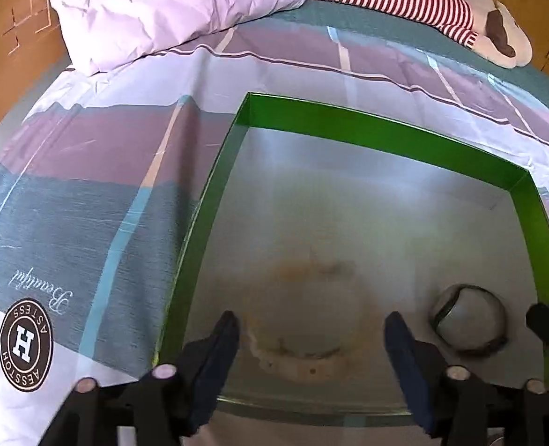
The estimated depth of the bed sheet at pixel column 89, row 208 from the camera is 23 centimeters.
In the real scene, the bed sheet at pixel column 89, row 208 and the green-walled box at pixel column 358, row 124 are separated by 25 centimeters, point to point.
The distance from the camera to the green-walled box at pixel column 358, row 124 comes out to 21 centimeters.
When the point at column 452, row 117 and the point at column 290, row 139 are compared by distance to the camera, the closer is the point at column 290, row 139.
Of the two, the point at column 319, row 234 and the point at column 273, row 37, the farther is the point at column 273, row 37.
